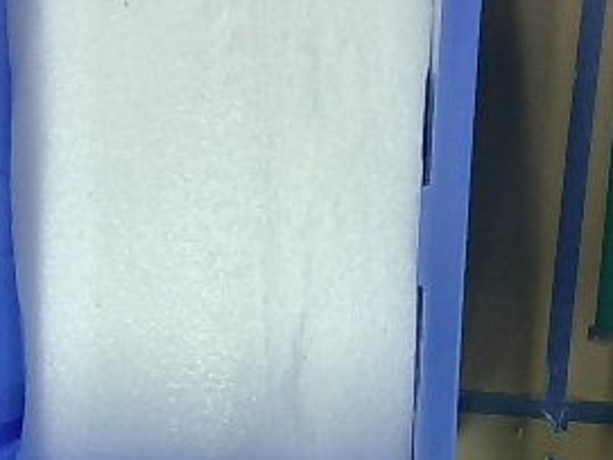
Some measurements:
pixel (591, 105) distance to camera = 18 in
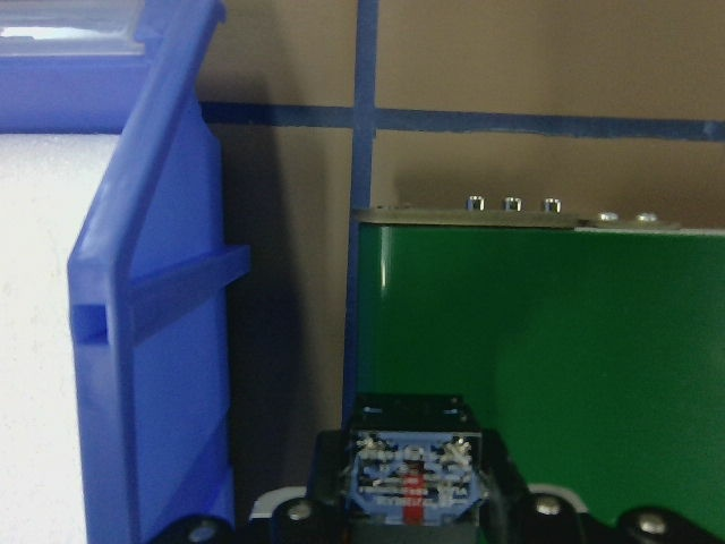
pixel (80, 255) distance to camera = 5 in
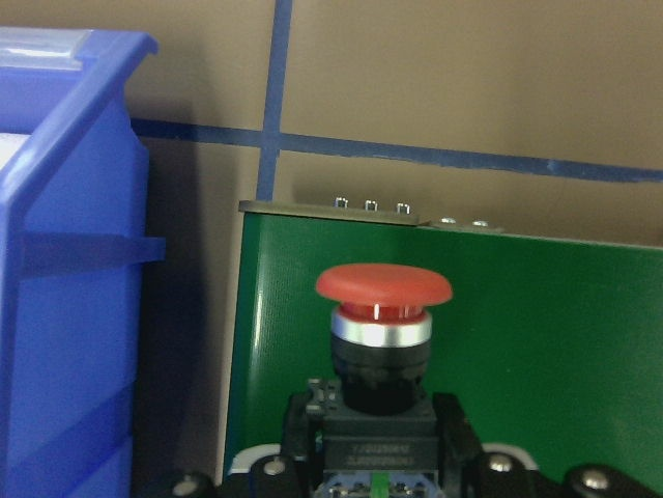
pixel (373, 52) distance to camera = 11 in
